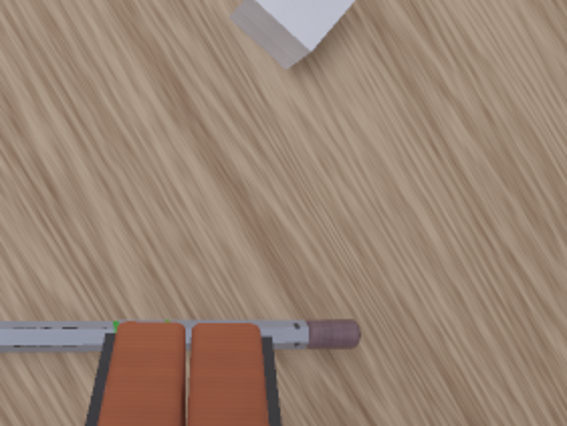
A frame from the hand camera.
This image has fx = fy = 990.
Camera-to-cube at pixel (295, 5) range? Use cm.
24.6
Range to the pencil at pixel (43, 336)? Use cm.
23.5
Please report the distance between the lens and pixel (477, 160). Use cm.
28.1
